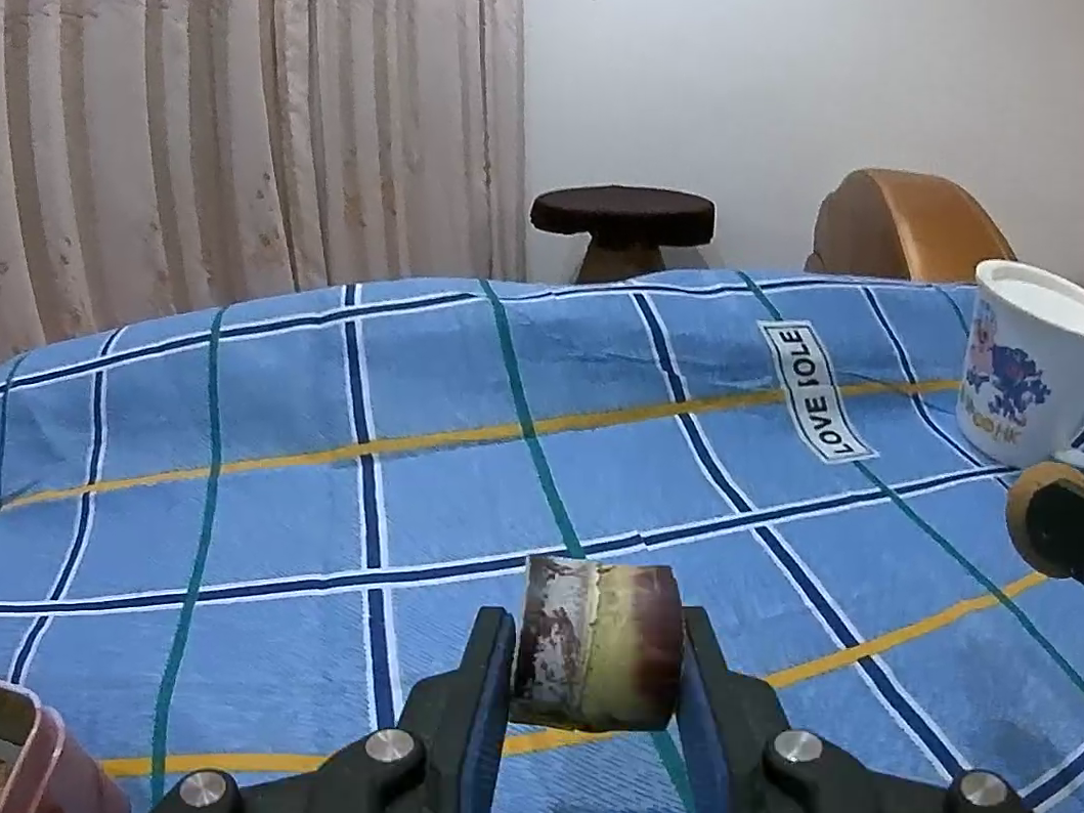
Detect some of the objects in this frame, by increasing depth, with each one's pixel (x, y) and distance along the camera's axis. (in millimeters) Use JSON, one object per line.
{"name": "brown leather chair", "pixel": [921, 227], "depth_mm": 1092}
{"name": "dark brown stool", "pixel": [627, 226], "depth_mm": 1902}

